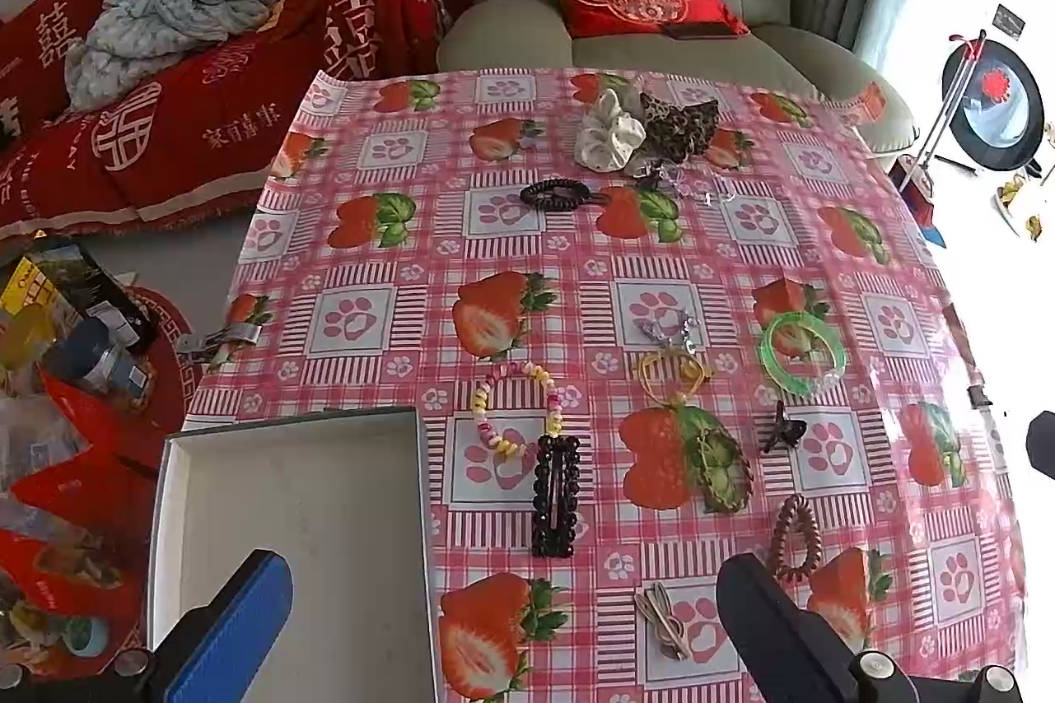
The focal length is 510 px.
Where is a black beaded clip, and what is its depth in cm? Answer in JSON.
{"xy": [557, 453], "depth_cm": 33.3}
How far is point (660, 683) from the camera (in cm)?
27.8
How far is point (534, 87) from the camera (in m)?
0.554
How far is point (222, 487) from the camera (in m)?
0.345
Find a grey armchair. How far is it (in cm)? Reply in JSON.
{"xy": [781, 59], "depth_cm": 75.6}
